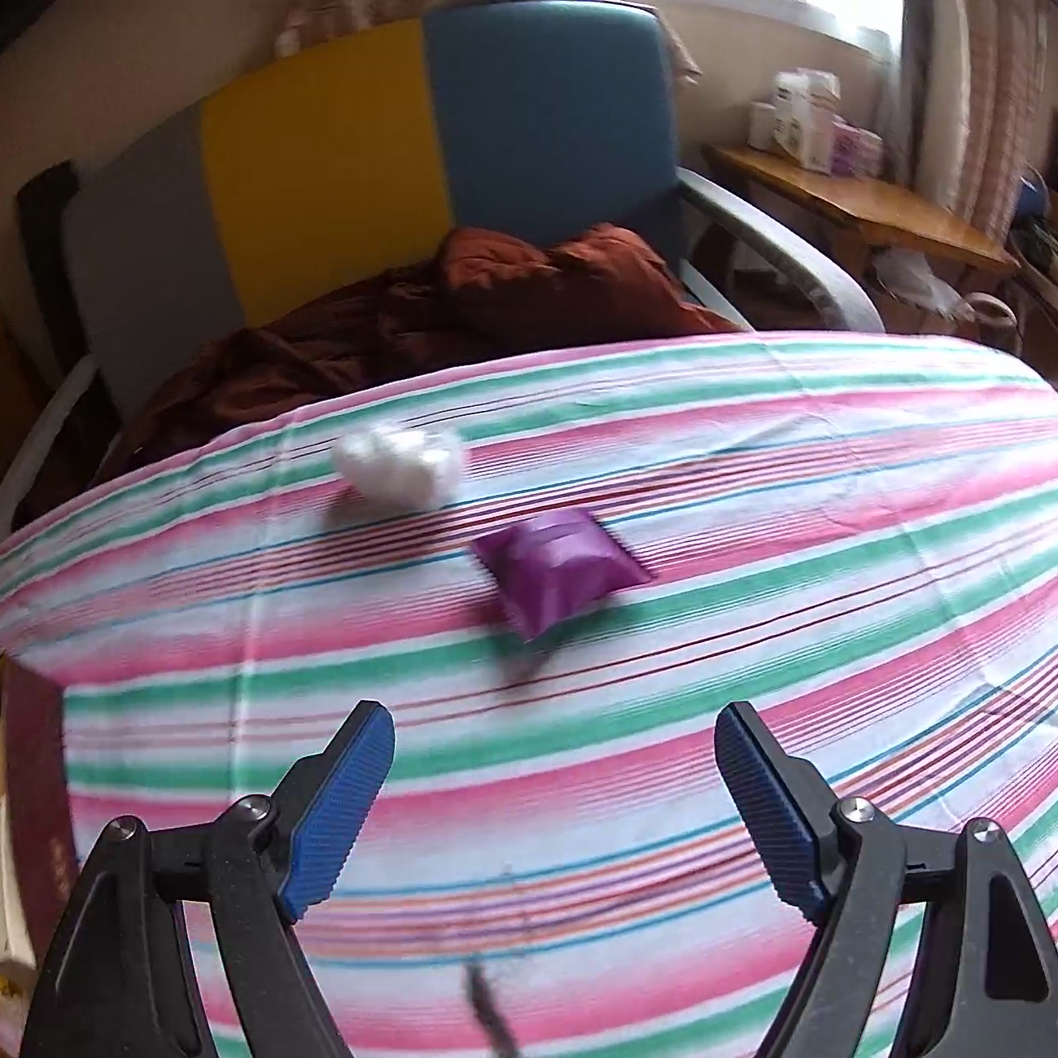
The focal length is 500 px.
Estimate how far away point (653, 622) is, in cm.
21.7
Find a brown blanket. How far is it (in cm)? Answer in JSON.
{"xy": [489, 299], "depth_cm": 41.4}
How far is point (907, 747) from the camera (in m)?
0.171
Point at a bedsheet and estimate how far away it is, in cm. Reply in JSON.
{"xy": [891, 545], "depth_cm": 22.8}
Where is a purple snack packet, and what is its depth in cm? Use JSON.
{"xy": [553, 563], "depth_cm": 20.3}
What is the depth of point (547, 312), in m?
0.367
